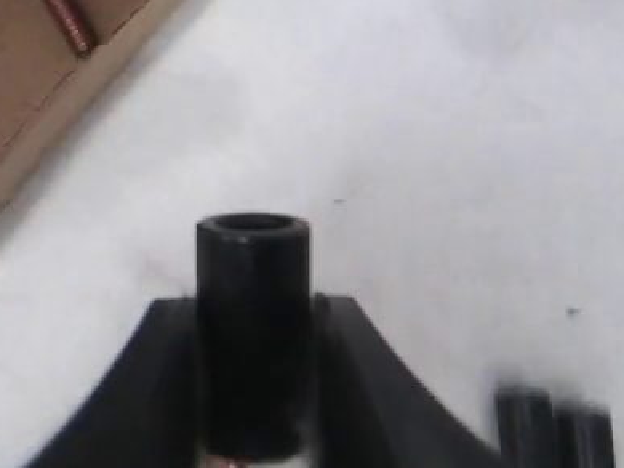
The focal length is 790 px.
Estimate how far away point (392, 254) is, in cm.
26.5
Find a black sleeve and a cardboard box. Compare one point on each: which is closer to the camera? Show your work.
Black sleeve: pixel (255, 340), depth ≈ 10.5 cm
Cardboard box: pixel (53, 119), depth ≈ 22.2 cm
Comparison: 10.5 < 22.2
Closer to the camera: black sleeve
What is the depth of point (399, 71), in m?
0.27
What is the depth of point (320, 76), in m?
0.27
